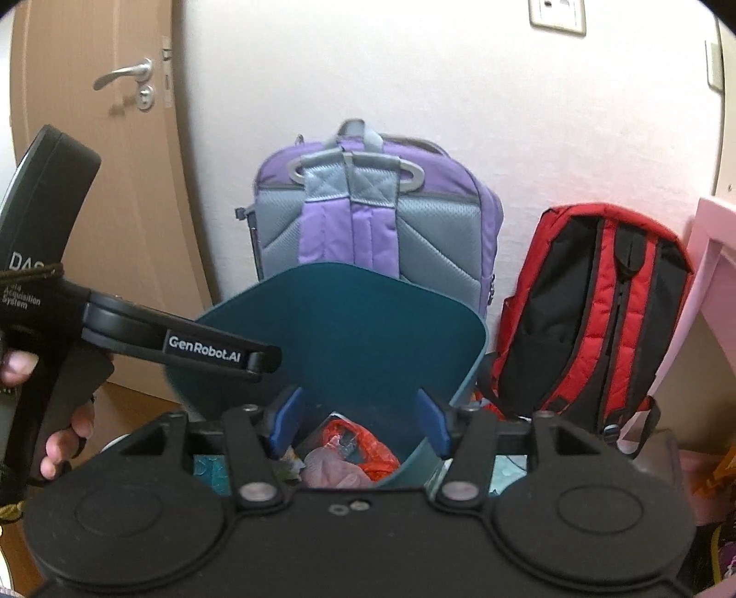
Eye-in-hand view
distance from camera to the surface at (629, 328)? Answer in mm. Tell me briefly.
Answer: The surface at (629, 328) is at a depth of 369 mm.
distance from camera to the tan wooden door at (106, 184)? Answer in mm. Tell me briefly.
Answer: The tan wooden door at (106, 184) is at a depth of 612 mm.
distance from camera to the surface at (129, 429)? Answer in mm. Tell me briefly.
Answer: The surface at (129, 429) is at a depth of 926 mm.
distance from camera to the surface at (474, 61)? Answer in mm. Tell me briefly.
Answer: The surface at (474, 61) is at a depth of 372 mm.
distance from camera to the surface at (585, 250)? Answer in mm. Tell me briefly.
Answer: The surface at (585, 250) is at a depth of 383 mm.
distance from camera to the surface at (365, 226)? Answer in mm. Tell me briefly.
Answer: The surface at (365, 226) is at a depth of 347 mm.
